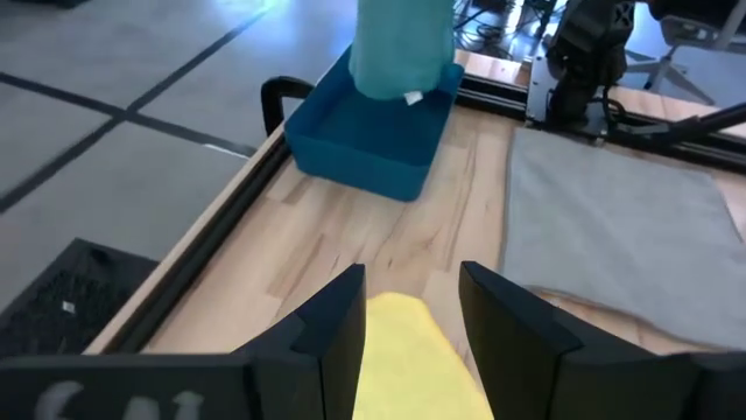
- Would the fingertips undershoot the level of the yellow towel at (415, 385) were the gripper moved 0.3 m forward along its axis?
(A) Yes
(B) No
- B
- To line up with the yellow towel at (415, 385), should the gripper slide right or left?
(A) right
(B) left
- A
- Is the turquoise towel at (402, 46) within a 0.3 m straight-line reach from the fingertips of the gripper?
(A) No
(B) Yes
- A
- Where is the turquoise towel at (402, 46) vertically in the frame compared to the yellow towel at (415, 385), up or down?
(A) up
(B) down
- A
